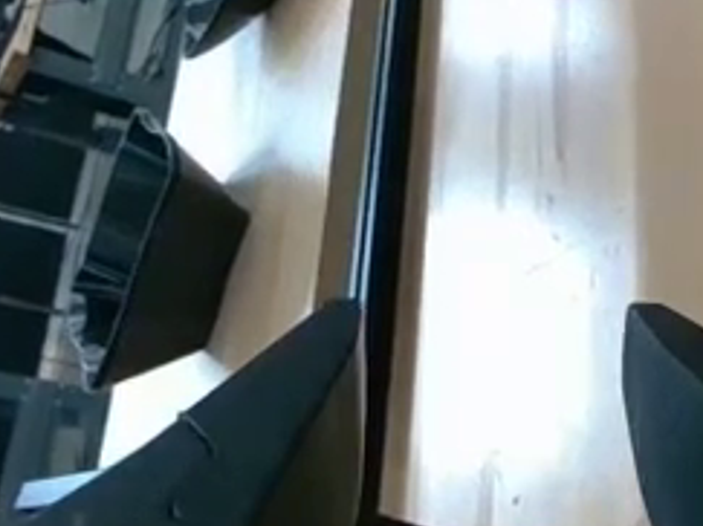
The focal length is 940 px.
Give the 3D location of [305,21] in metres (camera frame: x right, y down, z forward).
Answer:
(-0.017, -0.090, 0.345)

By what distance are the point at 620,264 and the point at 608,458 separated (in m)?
0.078

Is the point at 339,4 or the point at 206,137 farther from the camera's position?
the point at 206,137

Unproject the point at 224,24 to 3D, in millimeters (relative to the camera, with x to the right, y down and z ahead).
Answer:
(-51, -96, 375)

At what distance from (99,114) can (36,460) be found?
1.302 meters

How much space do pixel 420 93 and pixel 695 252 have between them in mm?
259

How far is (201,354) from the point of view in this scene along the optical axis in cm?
35.2

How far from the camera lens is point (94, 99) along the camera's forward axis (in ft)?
11.288

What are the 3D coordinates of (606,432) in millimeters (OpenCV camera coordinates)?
(101, 66, 368)

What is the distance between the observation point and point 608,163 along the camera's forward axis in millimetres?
402

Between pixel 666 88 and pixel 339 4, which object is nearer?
pixel 339 4

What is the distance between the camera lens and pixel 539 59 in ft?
1.534

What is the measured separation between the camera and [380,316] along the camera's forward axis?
532 mm

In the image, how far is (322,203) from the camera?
29.2 cm

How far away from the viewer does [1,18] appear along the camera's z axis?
3.438 metres

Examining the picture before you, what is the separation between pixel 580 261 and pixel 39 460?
2.731 m

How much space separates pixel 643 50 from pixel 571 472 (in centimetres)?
18.3

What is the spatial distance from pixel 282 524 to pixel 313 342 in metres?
0.028

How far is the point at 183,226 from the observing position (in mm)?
323

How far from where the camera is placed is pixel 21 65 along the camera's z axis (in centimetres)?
322.1
